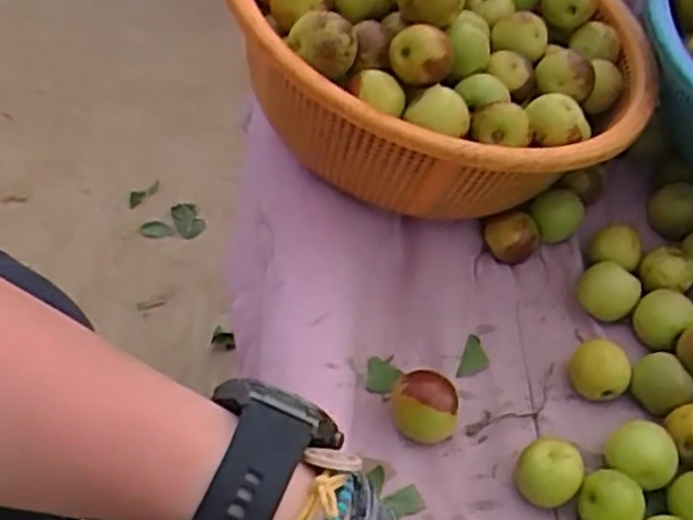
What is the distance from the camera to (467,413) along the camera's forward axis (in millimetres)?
429

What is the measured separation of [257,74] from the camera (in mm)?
448

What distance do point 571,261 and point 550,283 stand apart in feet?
0.08

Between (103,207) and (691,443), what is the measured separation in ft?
2.70

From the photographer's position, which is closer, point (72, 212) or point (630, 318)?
point (630, 318)

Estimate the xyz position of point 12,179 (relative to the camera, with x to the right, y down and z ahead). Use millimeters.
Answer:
(-448, -108, 1076)

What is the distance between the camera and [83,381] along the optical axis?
26.0 cm

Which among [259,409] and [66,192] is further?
[66,192]

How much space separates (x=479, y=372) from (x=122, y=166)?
0.73 metres

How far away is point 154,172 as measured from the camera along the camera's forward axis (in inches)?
40.32

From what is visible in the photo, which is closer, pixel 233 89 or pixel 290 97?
pixel 290 97

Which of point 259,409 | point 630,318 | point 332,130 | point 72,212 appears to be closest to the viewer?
point 259,409

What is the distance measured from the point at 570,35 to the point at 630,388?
22.8 centimetres

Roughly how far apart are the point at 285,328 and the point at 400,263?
4.26 inches

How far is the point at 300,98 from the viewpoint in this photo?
40.7 cm

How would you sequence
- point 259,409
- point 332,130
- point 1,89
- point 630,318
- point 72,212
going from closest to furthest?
point 259,409
point 332,130
point 630,318
point 72,212
point 1,89

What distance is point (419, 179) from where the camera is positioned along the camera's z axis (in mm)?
431

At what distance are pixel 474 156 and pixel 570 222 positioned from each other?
0.435 feet

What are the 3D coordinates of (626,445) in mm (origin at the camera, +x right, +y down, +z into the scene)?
(138, 91, 394)

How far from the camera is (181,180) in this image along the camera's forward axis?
1.01m

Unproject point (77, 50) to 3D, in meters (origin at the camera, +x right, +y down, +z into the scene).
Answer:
(-0.365, -0.283, 1.092)

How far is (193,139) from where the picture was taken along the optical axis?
105.5 centimetres

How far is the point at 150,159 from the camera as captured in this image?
1.05 meters
